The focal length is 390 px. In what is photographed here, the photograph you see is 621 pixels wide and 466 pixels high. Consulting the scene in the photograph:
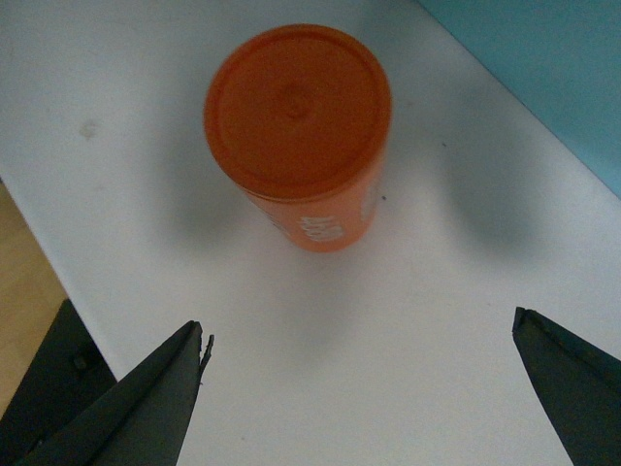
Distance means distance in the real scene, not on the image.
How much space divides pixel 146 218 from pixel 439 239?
133 mm

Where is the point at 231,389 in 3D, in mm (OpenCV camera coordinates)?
(-33, 64, 162)

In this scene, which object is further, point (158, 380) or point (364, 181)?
point (364, 181)

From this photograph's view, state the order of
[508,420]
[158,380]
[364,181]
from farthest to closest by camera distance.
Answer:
[508,420] → [364,181] → [158,380]

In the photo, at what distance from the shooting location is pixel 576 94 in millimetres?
139

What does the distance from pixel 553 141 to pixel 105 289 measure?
0.211 meters

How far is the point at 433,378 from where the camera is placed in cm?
15.7

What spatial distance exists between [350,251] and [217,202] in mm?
65

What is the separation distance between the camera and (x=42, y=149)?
0.626ft

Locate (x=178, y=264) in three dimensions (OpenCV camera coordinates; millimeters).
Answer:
(-60, 12, 174)

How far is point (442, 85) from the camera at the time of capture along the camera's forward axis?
0.181 meters

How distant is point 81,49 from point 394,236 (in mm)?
188

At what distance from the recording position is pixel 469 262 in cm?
16.4

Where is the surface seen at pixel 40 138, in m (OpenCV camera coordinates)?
(-0.136, -0.050, 0.192)

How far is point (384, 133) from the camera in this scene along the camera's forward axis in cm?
9.2

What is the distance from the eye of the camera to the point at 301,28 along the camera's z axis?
0.098 metres

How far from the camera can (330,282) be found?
0.168 metres

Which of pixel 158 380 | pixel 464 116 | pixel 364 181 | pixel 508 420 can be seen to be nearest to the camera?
pixel 158 380

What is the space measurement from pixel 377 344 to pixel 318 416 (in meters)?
0.038

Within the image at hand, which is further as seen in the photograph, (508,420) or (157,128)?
(157,128)

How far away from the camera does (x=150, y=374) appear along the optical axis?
77 mm

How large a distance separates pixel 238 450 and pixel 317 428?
0.111ft

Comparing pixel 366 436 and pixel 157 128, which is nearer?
pixel 366 436
